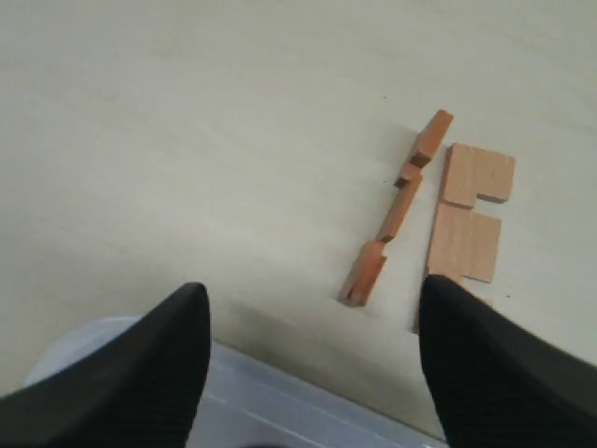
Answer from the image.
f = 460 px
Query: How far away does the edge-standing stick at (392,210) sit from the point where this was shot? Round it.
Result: 7 inches
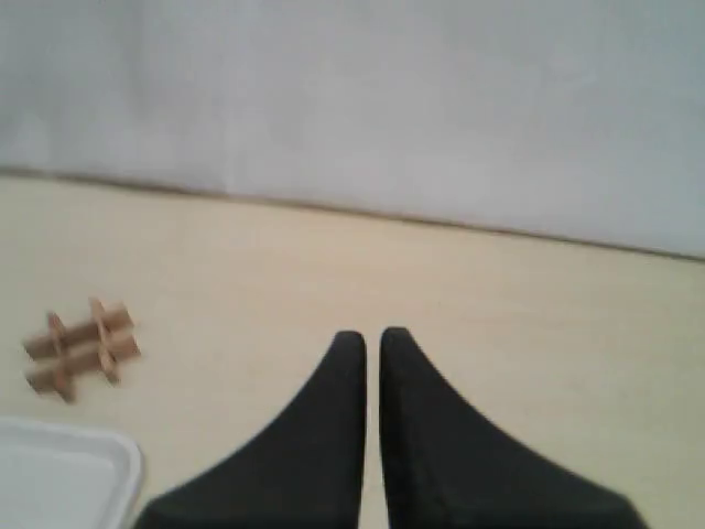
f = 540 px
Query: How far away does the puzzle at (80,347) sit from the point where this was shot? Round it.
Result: 17 inches
